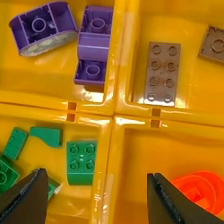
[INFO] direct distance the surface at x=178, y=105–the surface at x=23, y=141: 17cm
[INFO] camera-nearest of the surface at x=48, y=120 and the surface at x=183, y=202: the surface at x=183, y=202
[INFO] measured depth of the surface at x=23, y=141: 37cm
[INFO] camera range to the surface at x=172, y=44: 36cm
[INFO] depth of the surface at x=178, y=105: 36cm
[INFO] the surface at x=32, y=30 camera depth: 34cm
